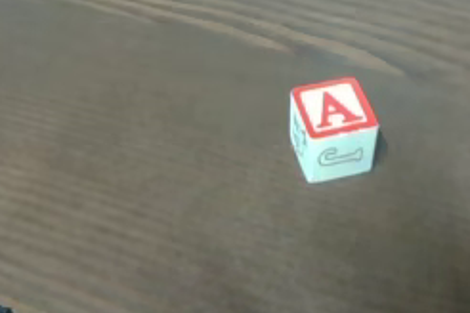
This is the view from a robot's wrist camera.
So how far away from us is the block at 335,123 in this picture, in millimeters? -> 252 mm
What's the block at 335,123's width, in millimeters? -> 38 mm
